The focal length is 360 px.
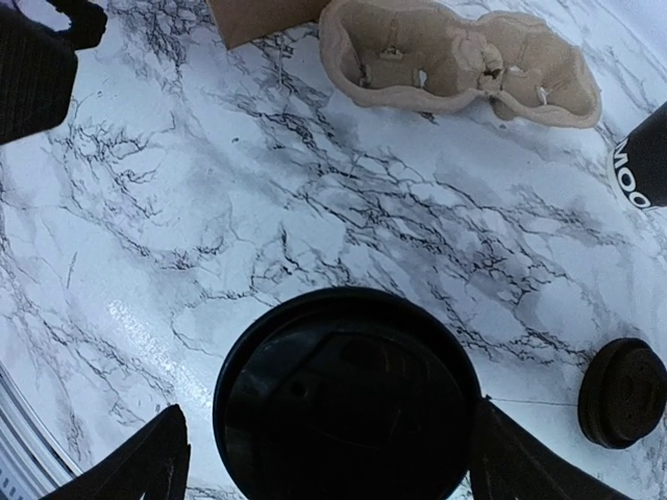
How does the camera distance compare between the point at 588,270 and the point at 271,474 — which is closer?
the point at 271,474

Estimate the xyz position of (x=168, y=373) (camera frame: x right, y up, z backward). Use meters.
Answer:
(-0.104, -0.084, -0.214)

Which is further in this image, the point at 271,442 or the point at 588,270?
the point at 588,270

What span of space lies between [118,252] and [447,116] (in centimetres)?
25.9

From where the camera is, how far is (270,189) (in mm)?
235

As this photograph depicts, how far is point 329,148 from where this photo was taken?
0.24 metres

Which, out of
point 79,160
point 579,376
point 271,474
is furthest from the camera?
point 79,160

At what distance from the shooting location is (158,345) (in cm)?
21.8

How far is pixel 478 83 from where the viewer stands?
20.9 centimetres

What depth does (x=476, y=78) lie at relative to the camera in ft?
0.68

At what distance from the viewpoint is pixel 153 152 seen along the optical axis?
24.0 cm

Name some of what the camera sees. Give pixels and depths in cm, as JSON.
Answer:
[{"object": "smooth plastic lid", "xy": [344, 406], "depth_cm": 9.6}]

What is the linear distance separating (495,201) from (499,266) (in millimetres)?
46

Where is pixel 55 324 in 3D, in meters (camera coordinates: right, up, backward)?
(-0.207, -0.059, -0.219)

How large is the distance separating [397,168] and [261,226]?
99mm

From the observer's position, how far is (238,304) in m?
0.22

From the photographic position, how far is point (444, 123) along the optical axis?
243mm

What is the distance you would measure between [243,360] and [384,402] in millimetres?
42
